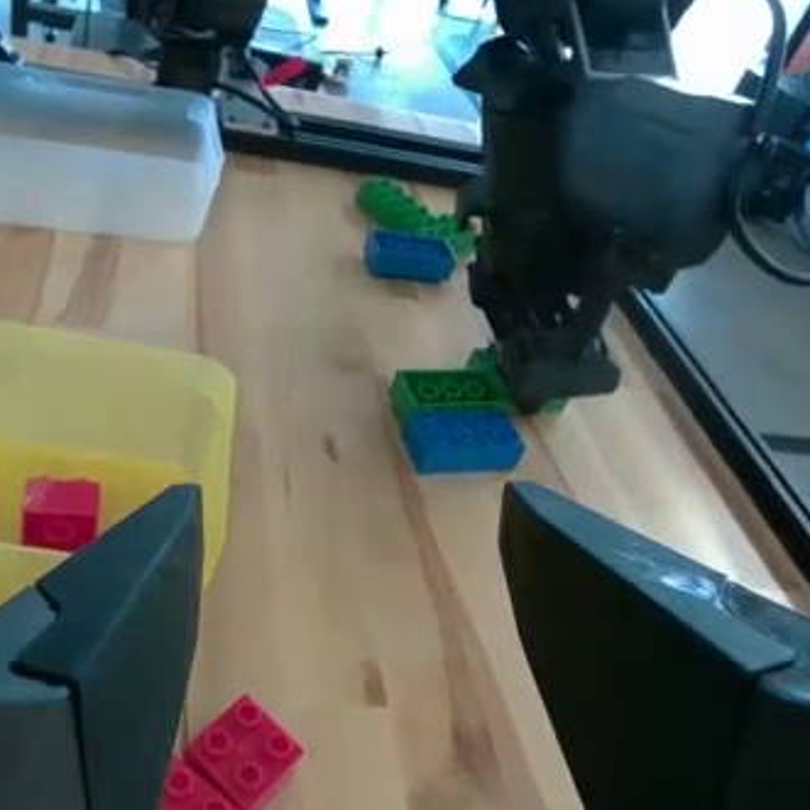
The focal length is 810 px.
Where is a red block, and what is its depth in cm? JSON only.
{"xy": [243, 752], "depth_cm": 29.3}
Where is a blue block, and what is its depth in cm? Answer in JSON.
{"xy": [461, 441], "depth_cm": 44.9}
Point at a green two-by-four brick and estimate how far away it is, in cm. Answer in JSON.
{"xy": [429, 387], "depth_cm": 48.0}
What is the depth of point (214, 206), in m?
0.64
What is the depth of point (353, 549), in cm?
40.0
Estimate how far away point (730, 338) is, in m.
2.44
